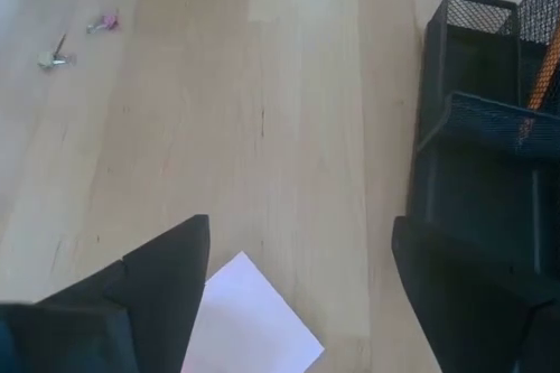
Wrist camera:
the orange pencil at (557, 42) separation from fingertips: 0.23 m
